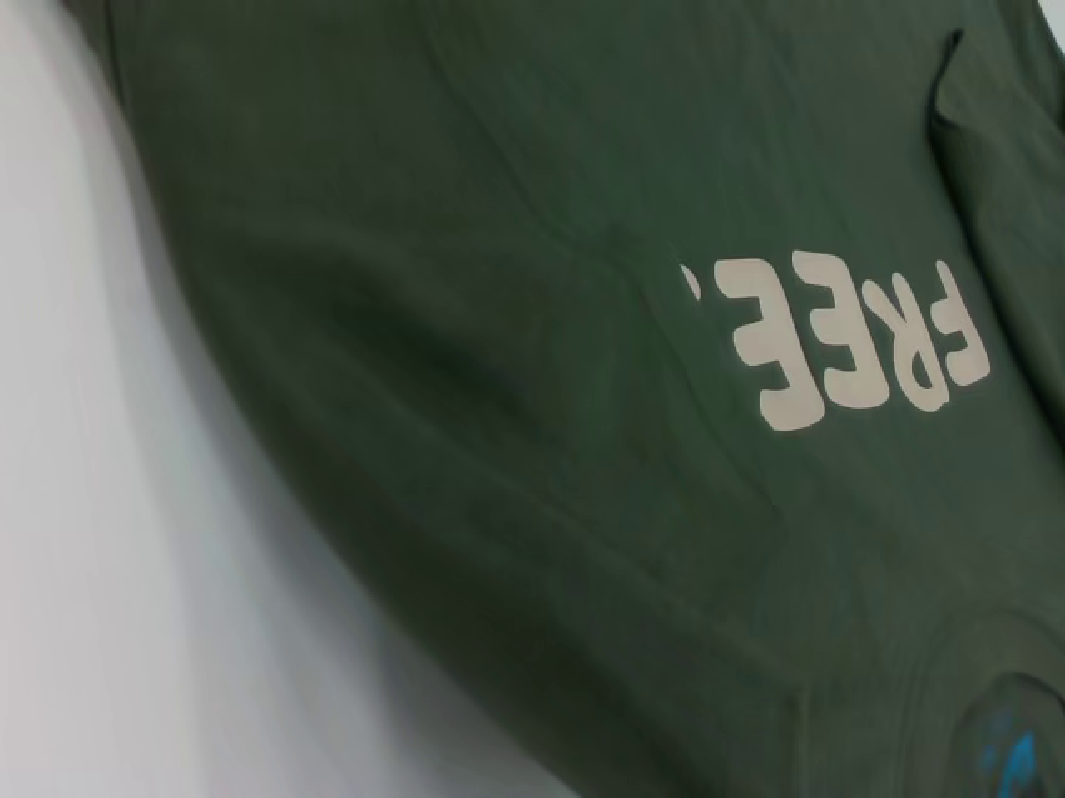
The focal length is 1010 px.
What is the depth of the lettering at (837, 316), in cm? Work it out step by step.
Actual size ≈ 5.2 cm
Opposite edges: (821, 255), (862, 407)
Apparent size = √((862 − 821)² + (407 − 255)²) = 157 px
Distance from the camera = focal length × actual size ÷ apparent size = 1010 × 5.2 ÷ 157 = 33.5 cm
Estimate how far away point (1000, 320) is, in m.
0.400
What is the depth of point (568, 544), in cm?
22.0
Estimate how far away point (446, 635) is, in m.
0.199
